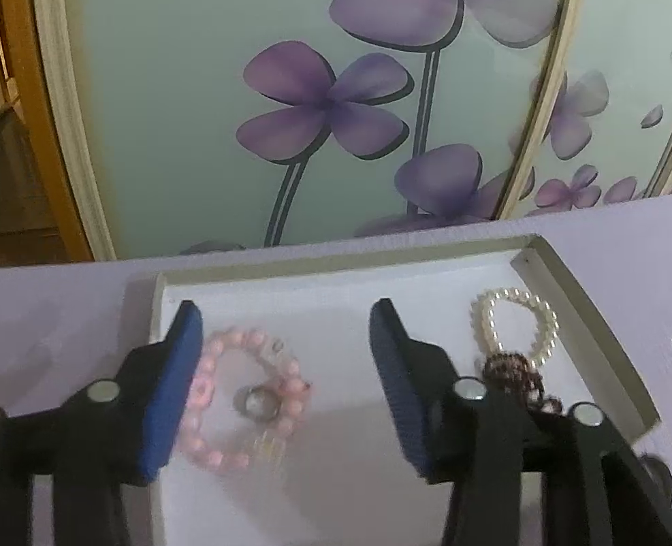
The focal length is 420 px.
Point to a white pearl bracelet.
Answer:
[517, 325]

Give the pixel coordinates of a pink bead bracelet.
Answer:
(220, 400)

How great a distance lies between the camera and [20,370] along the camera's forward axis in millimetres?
203

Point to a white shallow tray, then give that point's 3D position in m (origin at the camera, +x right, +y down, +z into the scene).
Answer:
(356, 507), at (0.013, 0.121, 0.191)

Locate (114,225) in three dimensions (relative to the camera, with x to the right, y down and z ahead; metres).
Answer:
(-0.371, -0.073, 0.631)

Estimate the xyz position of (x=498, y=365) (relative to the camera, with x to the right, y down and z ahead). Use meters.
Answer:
(0.104, 0.062, 0.250)

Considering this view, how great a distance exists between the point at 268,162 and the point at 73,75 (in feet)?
1.07

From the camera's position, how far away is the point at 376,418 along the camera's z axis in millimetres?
228

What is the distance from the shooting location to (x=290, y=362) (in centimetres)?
24.1

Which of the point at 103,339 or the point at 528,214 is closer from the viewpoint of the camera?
the point at 103,339

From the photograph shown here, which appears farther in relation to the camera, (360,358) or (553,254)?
(553,254)

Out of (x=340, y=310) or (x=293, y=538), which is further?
(x=340, y=310)

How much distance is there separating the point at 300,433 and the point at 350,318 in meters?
0.09

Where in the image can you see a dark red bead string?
[517,370]

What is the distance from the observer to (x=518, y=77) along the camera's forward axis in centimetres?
64.2

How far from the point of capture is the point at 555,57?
61.6cm

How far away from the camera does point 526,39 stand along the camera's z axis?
0.59 metres

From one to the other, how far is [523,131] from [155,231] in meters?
0.72

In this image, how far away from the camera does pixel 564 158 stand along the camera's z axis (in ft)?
2.93

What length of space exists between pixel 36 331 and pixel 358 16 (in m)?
0.53

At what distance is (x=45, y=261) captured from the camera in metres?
1.25
